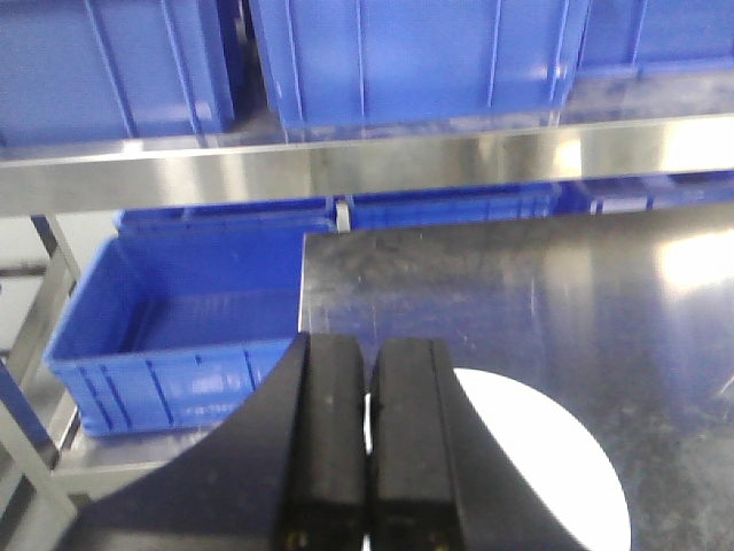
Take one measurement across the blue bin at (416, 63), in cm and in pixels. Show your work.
Real size ≈ 32.4 cm
Edge pixels: (262, 63), (576, 63)
Size in pixels = 576 - 262 = 314 px
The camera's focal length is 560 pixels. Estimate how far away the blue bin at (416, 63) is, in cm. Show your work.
Depth = focal length × real size / size in pixels = 560 × 32.4 / 314 = 57.8 cm
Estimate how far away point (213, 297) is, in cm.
120.1
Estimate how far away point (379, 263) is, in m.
0.561
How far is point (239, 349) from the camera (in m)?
0.843
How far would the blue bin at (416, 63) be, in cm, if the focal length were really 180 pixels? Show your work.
Depth = focal length × real size / size in pixels = 180 × 32.4 / 314 = 18.6 cm
